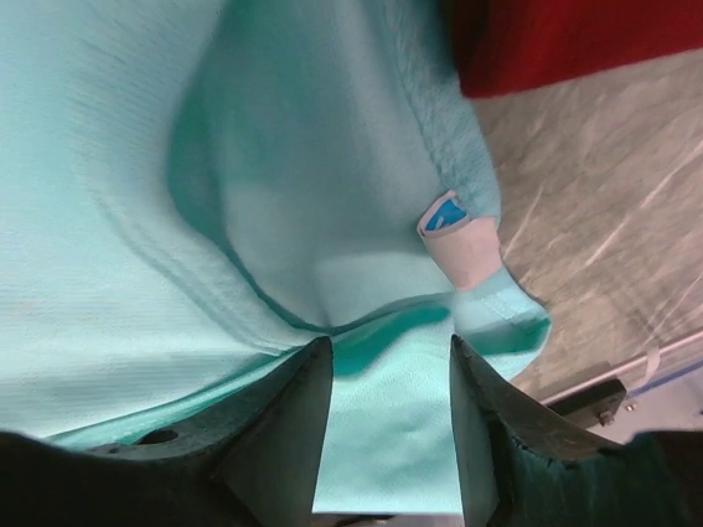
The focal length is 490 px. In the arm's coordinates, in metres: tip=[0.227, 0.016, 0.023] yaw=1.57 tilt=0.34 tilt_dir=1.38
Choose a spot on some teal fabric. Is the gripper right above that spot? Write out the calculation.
Teal fabric: pixel (225, 165)
Going straight down, the gripper lands at: (383, 335)
Error right in the image ≈ -0.027 m
Error up in the image ≈ 0.069 m
Image right, in the arm's axes = (cos(yaw), sin(yaw)) = (cos(1.57), sin(1.57)) = (0.001, 1.000)
Image up, in the arm's axes = (-sin(yaw), cos(yaw)) = (-1.000, 0.001)
Move = error right · image right + error up · image up = -0.027 · (0.001, 1.000) + 0.069 · (-1.000, 0.001) = (-0.069, -0.027) m
Target = tip + move = (0.227, 0.016) + (-0.069, -0.027) = (0.158, -0.011) m
Length of the move = √((-0.069)² + (-0.027)²) = 0.074 m
Lined up (within 0.02 m)? 0.074 ≥ 0.02, so no
